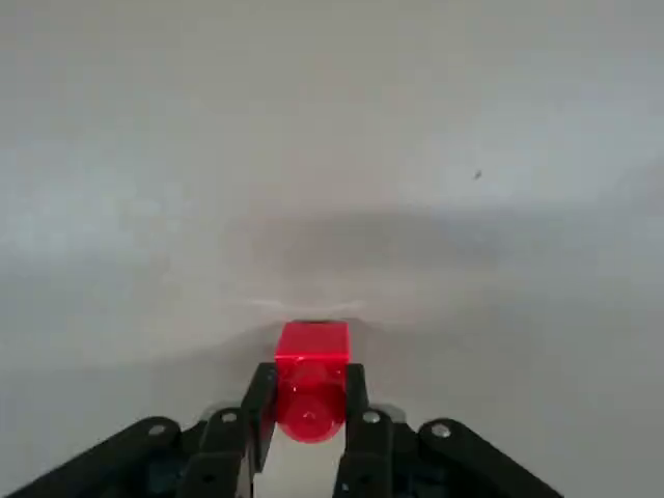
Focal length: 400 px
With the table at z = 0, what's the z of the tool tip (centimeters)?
4.3 centimeters.
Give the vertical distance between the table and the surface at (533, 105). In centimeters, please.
0.0 centimeters.
